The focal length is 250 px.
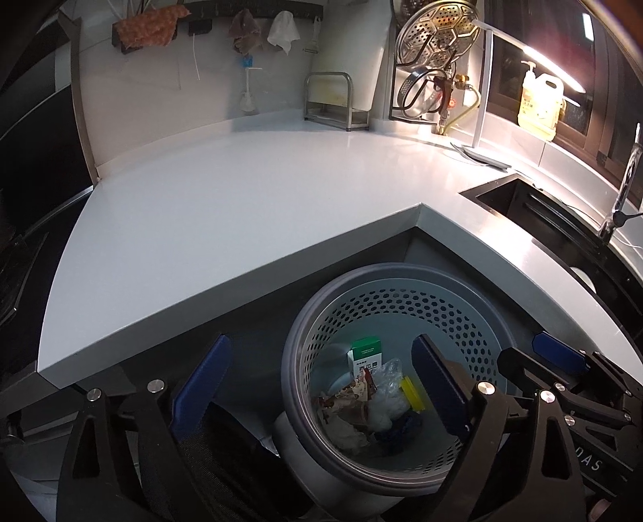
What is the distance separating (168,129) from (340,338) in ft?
2.176

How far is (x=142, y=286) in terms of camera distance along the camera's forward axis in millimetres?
176

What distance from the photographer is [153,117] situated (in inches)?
17.27

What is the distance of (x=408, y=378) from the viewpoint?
0.386 meters

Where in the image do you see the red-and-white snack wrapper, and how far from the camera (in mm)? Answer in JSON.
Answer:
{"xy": [346, 402], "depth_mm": 336}

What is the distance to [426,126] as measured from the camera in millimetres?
670

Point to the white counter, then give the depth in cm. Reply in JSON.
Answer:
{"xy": [225, 225], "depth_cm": 24.3}

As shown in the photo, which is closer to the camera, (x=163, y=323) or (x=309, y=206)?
(x=163, y=323)

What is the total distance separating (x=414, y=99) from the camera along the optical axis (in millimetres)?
488

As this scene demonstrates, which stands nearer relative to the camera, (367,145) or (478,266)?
(478,266)

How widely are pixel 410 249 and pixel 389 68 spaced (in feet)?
1.670

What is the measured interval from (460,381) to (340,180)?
12.20 inches

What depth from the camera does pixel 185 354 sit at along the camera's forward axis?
21.7 cm

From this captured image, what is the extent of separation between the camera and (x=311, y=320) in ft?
0.822

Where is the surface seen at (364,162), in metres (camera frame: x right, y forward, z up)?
(0.075, 0.395, 0.186)

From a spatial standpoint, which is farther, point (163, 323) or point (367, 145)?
point (367, 145)

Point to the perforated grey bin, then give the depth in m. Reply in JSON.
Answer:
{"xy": [402, 305], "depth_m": 0.341}

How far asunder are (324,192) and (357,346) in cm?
23.9

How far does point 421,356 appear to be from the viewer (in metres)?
0.098

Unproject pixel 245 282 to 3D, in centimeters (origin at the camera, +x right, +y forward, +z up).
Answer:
(-6.4, 19.9, -1.1)
